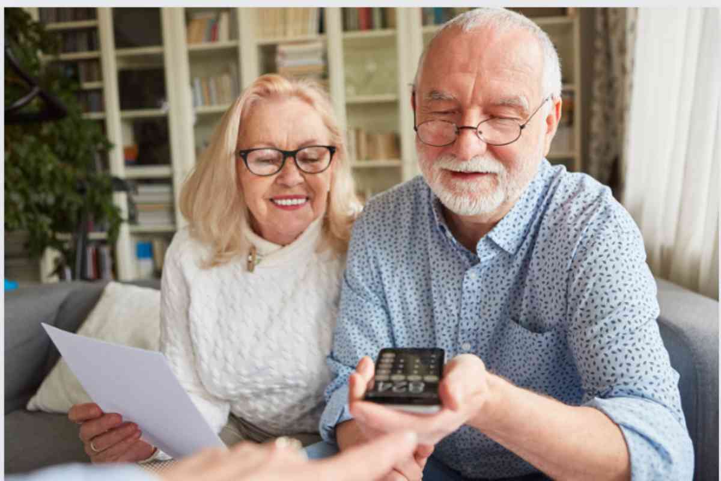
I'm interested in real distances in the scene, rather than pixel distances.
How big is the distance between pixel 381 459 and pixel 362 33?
3.46 meters

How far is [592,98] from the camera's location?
3.40 m

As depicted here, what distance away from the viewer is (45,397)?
1.81 m

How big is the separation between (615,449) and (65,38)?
422 centimetres

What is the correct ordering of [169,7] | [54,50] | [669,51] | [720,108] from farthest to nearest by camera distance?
[169,7] → [54,50] → [669,51] → [720,108]

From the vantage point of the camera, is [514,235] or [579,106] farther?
[579,106]

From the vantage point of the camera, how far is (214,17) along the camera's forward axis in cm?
389

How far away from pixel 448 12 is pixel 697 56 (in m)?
2.07

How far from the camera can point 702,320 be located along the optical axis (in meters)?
1.21

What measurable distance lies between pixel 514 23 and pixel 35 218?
2718 mm

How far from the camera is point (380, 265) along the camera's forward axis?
1.14m

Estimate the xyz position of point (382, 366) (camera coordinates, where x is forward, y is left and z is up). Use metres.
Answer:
(0.71, -0.03, -0.14)

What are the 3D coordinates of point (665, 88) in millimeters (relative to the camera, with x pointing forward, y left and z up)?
(2107, -1029, 514)

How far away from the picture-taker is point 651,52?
90.0 inches

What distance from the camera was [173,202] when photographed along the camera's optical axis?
408 cm

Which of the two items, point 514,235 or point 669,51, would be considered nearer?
point 514,235

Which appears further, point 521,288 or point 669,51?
point 669,51

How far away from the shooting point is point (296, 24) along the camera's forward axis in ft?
12.3

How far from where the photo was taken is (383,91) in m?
3.76

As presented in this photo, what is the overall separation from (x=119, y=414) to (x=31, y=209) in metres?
2.36

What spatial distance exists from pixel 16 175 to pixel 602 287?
279cm

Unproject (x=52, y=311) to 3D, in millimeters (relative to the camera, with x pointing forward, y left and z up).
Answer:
(1958, 965, -221)

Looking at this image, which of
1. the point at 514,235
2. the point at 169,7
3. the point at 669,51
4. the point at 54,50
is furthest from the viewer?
the point at 169,7
